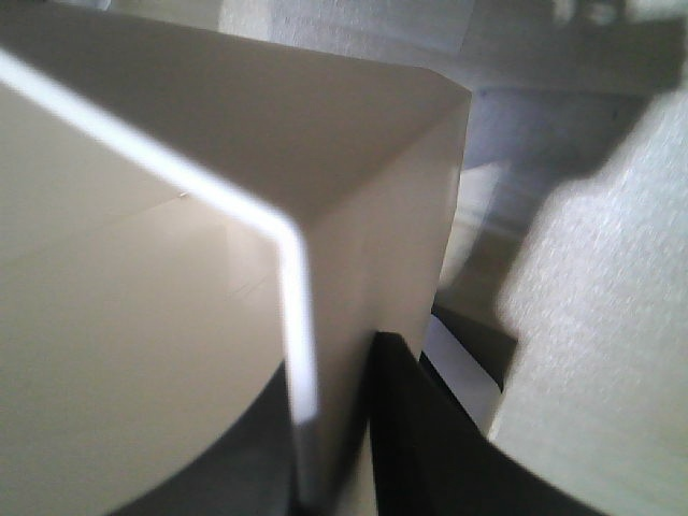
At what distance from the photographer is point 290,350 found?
7.3 centimetres

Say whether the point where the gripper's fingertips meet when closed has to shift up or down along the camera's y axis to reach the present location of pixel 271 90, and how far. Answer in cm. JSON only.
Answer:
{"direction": "up", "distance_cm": 5.9}

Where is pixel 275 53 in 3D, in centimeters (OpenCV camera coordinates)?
(-1.8, -4.9, 13.9)

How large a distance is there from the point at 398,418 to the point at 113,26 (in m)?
0.093

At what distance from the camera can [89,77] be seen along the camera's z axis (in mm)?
78

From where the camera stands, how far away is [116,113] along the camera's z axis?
0.070 m

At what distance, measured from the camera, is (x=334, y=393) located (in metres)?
0.068

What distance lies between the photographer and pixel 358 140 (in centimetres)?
9.2

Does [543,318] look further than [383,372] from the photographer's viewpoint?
Yes

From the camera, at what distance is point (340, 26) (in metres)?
0.686

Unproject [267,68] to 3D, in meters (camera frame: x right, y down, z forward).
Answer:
(-0.017, -0.038, 0.118)

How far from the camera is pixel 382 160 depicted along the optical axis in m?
0.087

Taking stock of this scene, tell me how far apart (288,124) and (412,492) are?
0.235 feet

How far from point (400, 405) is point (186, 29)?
10.4 centimetres

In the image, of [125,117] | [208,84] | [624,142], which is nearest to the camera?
[125,117]

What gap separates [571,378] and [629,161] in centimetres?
26.9

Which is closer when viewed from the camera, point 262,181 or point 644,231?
point 262,181

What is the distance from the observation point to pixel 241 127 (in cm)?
8.5

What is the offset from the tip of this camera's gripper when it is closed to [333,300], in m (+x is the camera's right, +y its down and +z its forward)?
(-0.002, -0.021, -0.038)

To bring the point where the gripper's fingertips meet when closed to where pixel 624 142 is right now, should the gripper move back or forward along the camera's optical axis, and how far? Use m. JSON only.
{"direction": "forward", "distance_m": 0.470}

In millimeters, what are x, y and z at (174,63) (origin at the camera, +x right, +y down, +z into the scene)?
(-31, -32, 97)

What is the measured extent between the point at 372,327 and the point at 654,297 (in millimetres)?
630

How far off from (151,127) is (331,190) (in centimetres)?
3.1

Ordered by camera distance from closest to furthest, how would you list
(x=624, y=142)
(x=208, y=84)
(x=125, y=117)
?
(x=125, y=117)
(x=208, y=84)
(x=624, y=142)

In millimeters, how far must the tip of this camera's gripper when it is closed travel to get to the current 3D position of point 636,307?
603

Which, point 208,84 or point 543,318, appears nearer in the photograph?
point 208,84

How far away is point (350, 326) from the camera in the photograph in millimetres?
79
